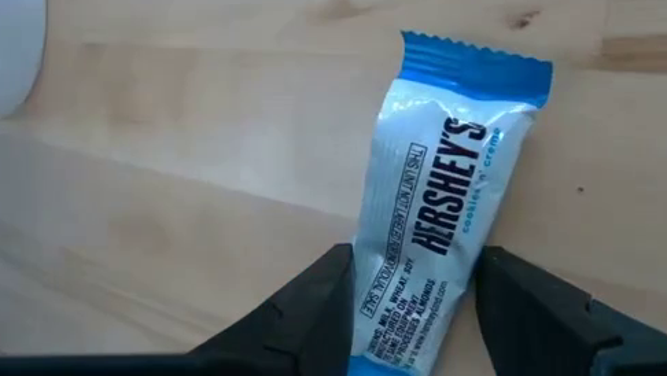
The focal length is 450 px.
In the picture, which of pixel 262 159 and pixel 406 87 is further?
pixel 262 159

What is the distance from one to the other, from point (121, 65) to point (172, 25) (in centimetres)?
2.4

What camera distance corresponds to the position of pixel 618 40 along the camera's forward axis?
0.223 feet

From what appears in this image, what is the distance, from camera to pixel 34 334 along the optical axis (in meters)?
0.185

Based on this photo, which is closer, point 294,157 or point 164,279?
point 294,157

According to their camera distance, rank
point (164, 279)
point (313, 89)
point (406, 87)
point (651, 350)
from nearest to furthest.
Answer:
point (651, 350) < point (406, 87) < point (313, 89) < point (164, 279)

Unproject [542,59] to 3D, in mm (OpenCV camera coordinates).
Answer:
(37, -22, 74)

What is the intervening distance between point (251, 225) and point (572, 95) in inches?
3.14

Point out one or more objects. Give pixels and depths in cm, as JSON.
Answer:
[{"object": "blue-and-white candy", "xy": [434, 218], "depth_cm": 8.1}]

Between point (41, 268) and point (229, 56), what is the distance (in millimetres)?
119

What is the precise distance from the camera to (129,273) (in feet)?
0.481

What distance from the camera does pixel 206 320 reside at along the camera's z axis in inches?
5.18

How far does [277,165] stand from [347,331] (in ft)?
0.138

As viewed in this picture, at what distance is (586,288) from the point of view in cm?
7.7

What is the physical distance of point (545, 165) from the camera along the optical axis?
0.253ft

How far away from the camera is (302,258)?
110mm

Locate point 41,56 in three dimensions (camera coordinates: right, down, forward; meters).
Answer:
(-0.093, -0.042, 0.154)

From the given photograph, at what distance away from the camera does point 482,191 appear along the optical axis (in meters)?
0.075
